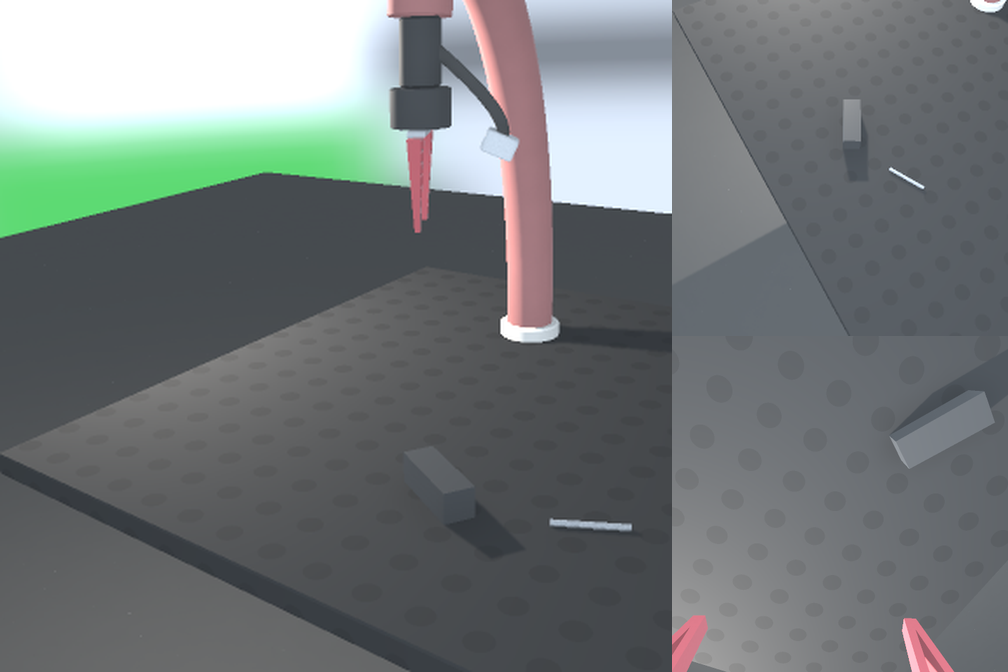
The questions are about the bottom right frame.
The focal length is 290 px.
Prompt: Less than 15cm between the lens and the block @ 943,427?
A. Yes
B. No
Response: B

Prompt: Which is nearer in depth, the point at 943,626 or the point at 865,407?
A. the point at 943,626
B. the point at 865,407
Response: B

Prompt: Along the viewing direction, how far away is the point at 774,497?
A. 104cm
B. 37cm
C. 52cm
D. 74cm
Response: B

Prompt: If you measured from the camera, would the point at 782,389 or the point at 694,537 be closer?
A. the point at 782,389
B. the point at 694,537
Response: A

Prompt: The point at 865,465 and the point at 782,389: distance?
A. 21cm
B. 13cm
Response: B

